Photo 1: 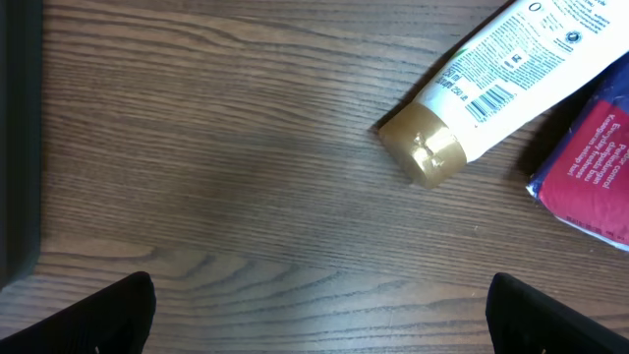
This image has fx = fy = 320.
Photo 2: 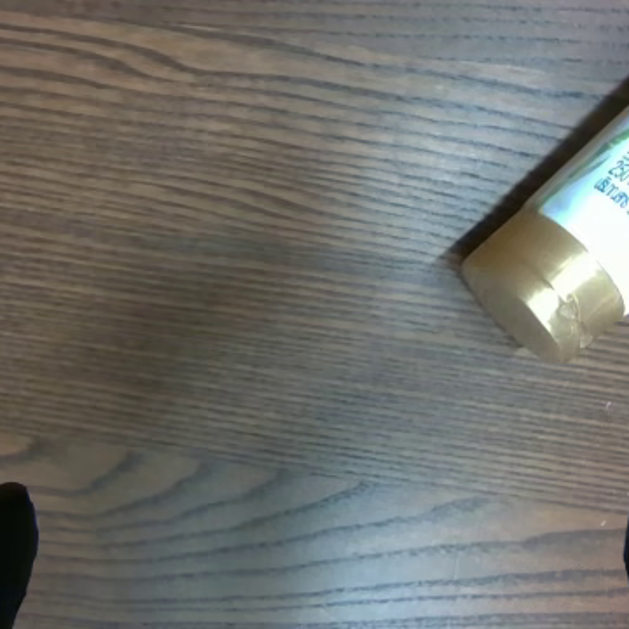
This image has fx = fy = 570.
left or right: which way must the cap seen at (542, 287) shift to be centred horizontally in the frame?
left
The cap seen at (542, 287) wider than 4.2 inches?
No
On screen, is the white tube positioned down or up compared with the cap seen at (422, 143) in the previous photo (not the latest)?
up
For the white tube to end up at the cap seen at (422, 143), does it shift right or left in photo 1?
left
